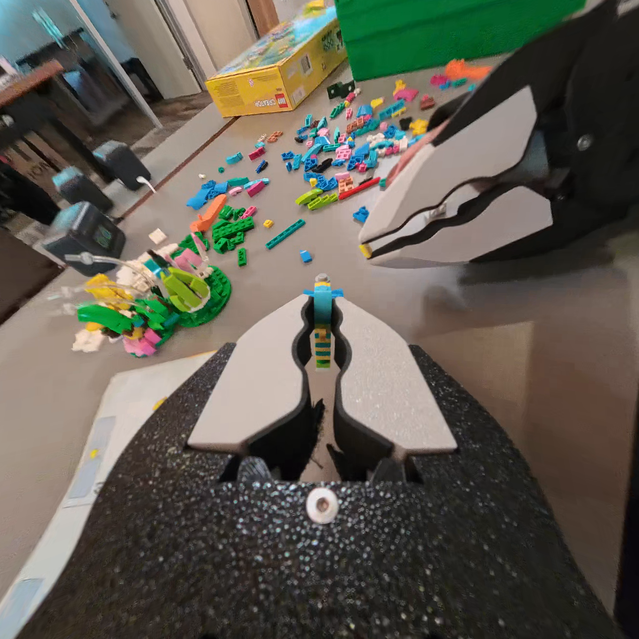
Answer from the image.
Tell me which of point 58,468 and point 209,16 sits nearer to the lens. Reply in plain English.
Of point 58,468 and point 209,16, the camera is closer to point 58,468.

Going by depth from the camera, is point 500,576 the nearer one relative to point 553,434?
Yes.

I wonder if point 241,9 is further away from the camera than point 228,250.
Yes.

